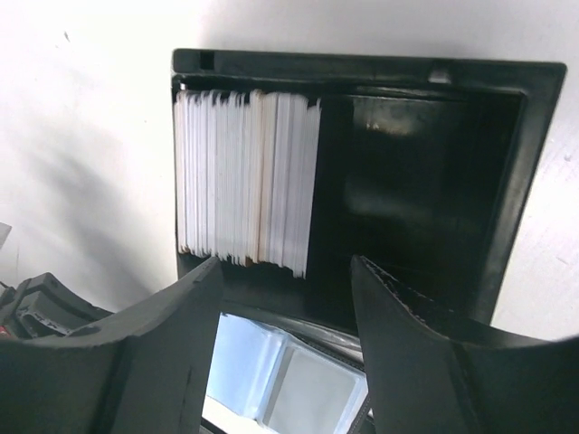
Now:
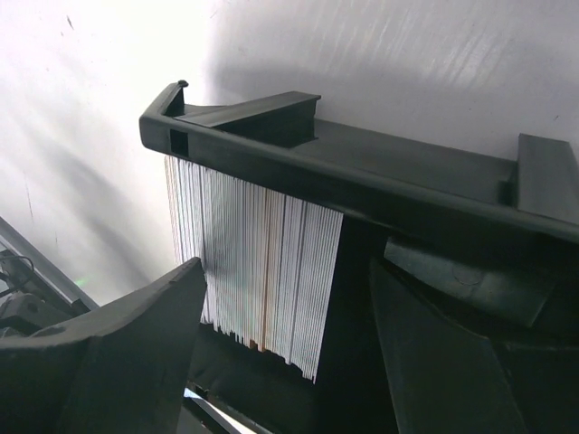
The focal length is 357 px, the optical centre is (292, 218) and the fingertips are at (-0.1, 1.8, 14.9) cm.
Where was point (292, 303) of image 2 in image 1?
[283, 203]
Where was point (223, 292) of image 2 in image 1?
[222, 220]
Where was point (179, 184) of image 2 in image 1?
[188, 126]
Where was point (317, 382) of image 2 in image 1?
[306, 277]
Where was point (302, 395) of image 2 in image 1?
[294, 295]
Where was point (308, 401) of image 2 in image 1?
[300, 299]
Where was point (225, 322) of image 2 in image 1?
[222, 247]
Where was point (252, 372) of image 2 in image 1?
[249, 290]
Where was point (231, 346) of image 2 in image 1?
[228, 268]
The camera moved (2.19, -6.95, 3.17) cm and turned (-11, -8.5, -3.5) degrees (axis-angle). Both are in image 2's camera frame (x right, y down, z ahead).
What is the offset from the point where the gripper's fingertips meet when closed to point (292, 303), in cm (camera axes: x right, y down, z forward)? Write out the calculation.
Match in image 1: (283, 203)
Lens distortion: small
With the camera's turn undone = (283, 203) rotated by (11, 8.5, 3.5) degrees = (340, 134)
Disparity in y = 134 − 303 = -169 px
Pixels from centre = 134 − 218 = -84 px
Depth = (focal length × move down − pixels from centre × move ahead) / disparity = (357 × (-6.95) − (-84) × 3.17) / (-169) = (-2481.15 − (-266.28)) / (-169) = -2214.87 / (-169) = 13.1 cm
Right of the camera = (x − centre x) × depth / focal length = (292 − 292) × 13.1 / 357 = 0.0 cm
Down from the camera = (y − centre y) × depth / focal length = (303 − 218) × 13.1 / 357 = 3.1 cm
Offset = (right, down, depth) − fingertips = (0.0, 3.1, 13.1) − (-0.1, 1.8, 14.9) = (0.1, 1.3, -1.8) cm
Between the fingers? yes
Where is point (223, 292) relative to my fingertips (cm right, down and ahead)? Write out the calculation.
Match in image 1: (222, 220)
Lens distortion: small
With the camera's turn undone = (222, 220) rotated by (11, 8.5, 3.5) degrees = (277, 148)
Disparity in y = 148 − 292 = -144 px
Pixels from centre = 148 − 218 = -70 px
Depth = (focal length × move down − pixels from centre × move ahead) / disparity = (357 × (-6.95) − (-70) × 3.17) / (-144) = (-2481.15 − (-221.9)) / (-144) = -2259.25 / (-144) = 15.7 cm
Right of the camera = (x − centre x) × depth / focal length = (223 − 292) × 15.7 / 357 = -3.0 cm
Down from the camera = (y − centre y) × depth / focal length = (292 − 218) × 15.7 / 357 = 3.3 cm
Offset = (right, down, depth) − fingertips = (-3.0, 3.3, 15.7) − (-0.1, 1.8, 14.9) = (-2.9, 1.5, 0.8) cm
Between the fingers? maybe
